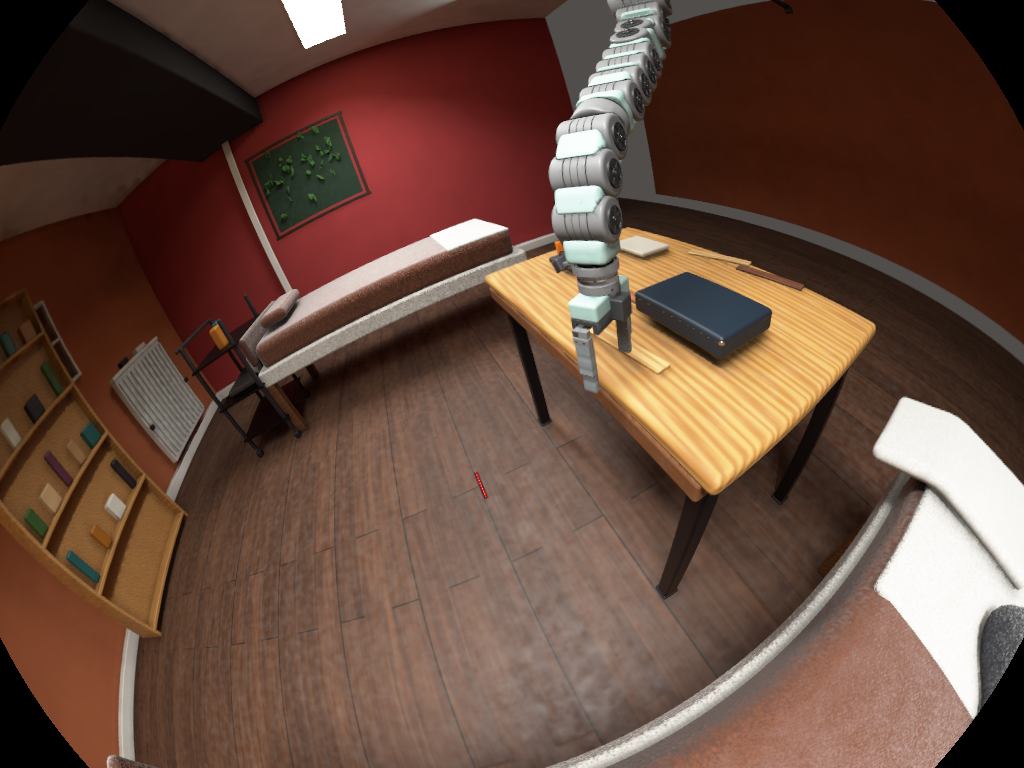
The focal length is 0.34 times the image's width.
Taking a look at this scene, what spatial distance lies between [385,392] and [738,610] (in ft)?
7.63

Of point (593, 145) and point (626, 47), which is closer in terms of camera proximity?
point (593, 145)

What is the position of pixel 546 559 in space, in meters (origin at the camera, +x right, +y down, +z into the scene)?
(0.125, 0.637, 1.135)

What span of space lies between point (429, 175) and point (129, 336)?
3719mm

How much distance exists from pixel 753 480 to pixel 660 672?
0.81 meters

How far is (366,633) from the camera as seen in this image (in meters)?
1.01

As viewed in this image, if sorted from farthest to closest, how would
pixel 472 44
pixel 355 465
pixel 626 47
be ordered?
pixel 472 44 > pixel 355 465 > pixel 626 47

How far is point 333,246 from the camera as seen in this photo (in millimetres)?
3182

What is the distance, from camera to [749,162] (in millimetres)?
3174

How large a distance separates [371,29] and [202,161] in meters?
2.20

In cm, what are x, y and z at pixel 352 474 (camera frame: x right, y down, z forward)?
(-89.1, 50.6, 173.8)

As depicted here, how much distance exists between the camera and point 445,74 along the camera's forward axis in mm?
2576

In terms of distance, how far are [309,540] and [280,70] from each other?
3.93m

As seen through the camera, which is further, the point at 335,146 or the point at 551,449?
the point at 335,146

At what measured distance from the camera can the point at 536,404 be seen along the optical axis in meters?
1.58

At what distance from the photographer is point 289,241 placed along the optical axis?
2948mm

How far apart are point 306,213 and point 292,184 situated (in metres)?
0.38

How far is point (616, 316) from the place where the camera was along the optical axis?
0.49m

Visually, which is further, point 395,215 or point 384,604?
point 395,215

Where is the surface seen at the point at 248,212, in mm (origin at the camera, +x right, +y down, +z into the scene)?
(-2730, -1777, 2516)

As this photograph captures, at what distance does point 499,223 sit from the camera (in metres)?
3.73

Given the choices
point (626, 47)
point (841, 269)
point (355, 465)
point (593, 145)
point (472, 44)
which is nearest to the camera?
point (593, 145)

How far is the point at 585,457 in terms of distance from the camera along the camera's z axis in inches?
57.23
